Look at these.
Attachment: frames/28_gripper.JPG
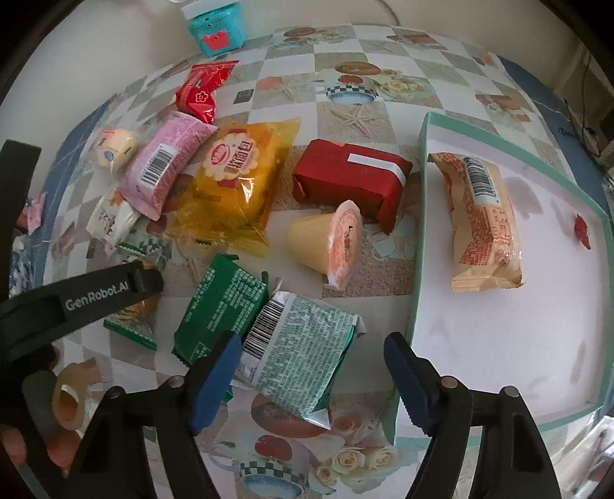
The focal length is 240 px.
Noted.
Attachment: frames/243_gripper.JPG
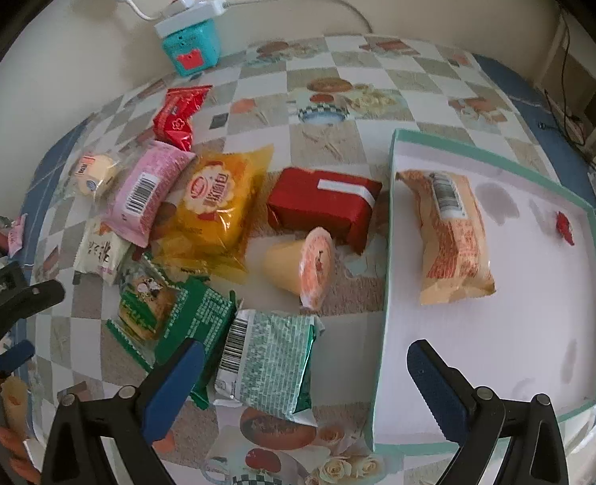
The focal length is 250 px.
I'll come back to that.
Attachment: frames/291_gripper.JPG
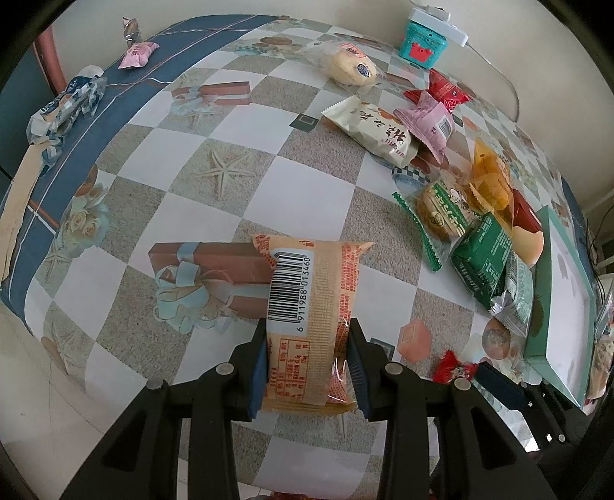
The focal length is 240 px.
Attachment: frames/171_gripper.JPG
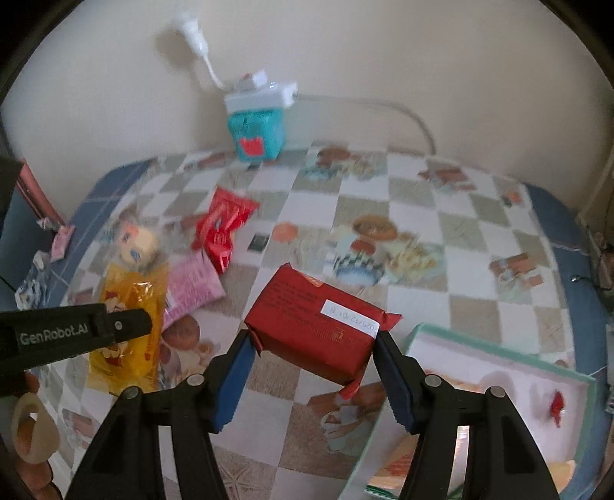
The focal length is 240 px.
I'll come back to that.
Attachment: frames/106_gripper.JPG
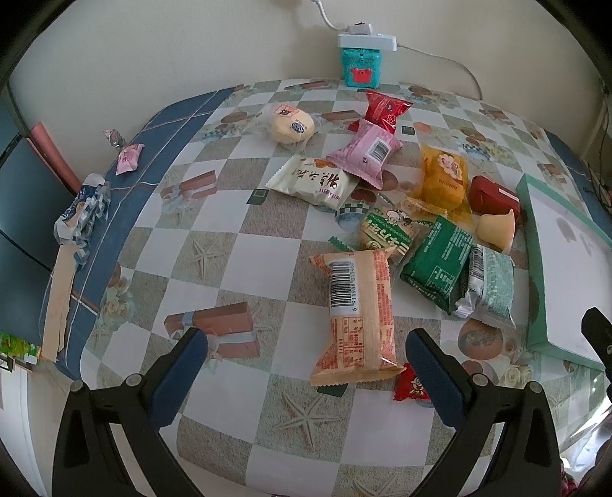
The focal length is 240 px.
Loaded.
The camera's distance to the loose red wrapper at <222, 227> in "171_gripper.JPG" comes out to 22.4 cm.
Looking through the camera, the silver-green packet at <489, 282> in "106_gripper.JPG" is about 14.8 cm away.
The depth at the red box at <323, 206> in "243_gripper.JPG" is 15.6 cm.
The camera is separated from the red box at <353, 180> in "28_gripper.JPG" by 13.1 cm.
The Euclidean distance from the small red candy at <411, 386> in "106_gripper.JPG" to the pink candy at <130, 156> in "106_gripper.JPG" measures 54.5 cm.
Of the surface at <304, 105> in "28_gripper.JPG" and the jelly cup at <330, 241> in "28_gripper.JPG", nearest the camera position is the jelly cup at <330, 241> in "28_gripper.JPG".
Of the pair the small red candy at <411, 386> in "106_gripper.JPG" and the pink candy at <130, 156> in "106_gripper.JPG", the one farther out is the pink candy.
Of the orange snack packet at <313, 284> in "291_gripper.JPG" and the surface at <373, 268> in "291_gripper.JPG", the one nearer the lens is the orange snack packet at <313, 284> in "291_gripper.JPG".
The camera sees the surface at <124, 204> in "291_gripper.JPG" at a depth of 14.2 cm.
